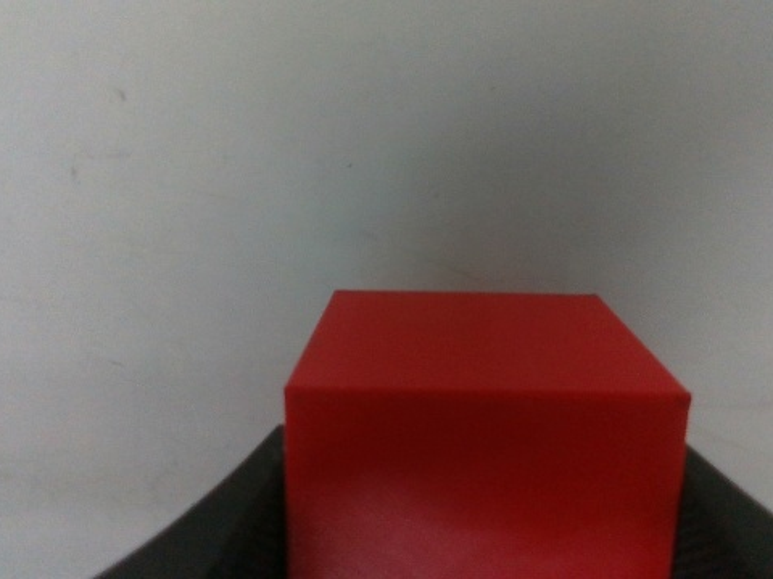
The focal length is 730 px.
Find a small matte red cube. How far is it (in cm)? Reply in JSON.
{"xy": [480, 435], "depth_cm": 9.1}
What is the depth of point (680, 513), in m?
0.10
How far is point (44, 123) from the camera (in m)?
0.16
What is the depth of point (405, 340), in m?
0.11
